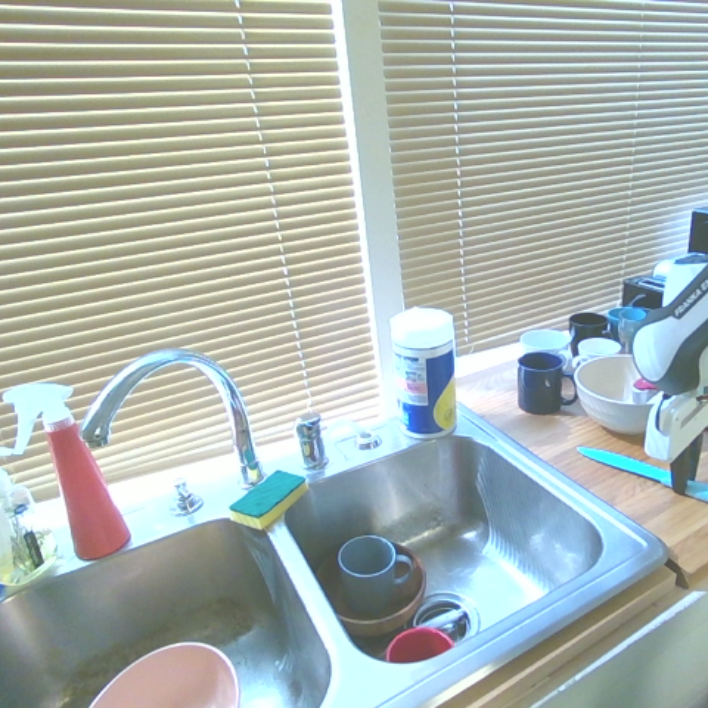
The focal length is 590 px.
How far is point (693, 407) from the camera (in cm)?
79.2
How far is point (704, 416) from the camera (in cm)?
82.0
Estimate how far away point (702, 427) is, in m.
0.82
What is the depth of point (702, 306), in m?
0.58
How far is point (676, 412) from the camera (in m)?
0.75
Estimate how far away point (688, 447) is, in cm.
81.9
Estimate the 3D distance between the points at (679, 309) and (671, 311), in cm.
1.2
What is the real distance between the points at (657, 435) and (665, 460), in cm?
3.5
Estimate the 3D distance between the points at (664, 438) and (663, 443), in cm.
0.7
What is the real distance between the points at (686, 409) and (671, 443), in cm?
5.0
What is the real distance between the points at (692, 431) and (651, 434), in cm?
7.8
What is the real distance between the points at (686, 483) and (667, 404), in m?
0.16
